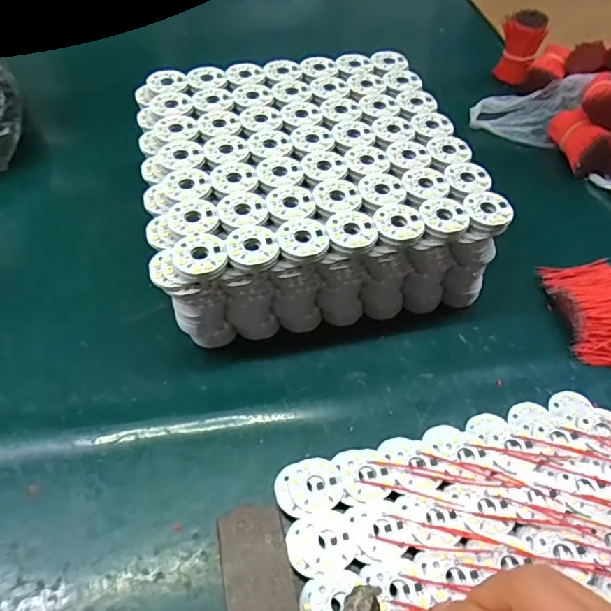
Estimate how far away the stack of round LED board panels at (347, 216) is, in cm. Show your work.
Endpoints: (143, 202), (511, 204)
Physical size ≈ 28.4 cm
Size in the image = √((511 - 143)² + (204 - 202)²) = 368 px
Focal length ≈ 530 px
Depth = focal length × physical size / size in the image = 530 × 28.4 / 368 = 40.9 cm
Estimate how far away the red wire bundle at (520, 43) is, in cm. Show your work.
Endpoints: (534, 9), (498, 81)
Physical size ≈ 8.6 cm
Size in the image = √((534 - 498)² + (81 - 9)²) = 80 px
Depth = focal length × physical size / size in the image = 530 × 8.6 / 80 = 57.0 cm
